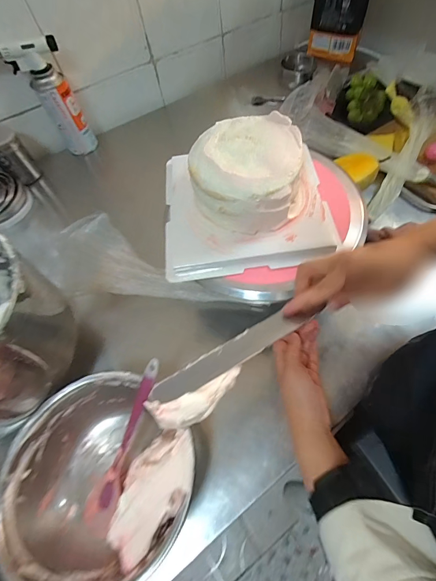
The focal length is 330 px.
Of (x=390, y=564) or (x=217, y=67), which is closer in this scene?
(x=390, y=564)

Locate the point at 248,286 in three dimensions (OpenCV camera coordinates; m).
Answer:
(0.040, -0.009, 0.417)

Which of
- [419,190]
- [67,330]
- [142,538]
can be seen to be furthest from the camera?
[419,190]

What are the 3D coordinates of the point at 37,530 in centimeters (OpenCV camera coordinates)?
(-19.2, 25.4, 40.7)

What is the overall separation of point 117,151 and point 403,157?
677 millimetres

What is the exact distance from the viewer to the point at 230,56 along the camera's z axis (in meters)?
0.816

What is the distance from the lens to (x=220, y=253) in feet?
1.383

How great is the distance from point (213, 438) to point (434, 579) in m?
0.262

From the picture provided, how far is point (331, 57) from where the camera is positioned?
827mm

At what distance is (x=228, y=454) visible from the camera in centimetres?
45.9

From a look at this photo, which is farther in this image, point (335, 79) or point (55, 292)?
point (335, 79)

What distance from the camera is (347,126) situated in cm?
62.0

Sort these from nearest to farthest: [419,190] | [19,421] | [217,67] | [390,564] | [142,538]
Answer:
[390,564] < [142,538] < [19,421] < [419,190] < [217,67]

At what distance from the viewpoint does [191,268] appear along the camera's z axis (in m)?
0.424

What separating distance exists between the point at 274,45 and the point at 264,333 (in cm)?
80.6

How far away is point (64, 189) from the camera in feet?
2.629

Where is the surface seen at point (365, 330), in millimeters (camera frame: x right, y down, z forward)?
(230, 58, 498)

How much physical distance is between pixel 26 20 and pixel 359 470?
84.5cm

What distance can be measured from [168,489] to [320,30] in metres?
1.044

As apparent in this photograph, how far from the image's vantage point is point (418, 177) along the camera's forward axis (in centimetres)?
57.7

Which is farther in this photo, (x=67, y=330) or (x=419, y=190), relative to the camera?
(x=419, y=190)

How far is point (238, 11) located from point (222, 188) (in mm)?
666

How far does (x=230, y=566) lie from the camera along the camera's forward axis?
1038 millimetres
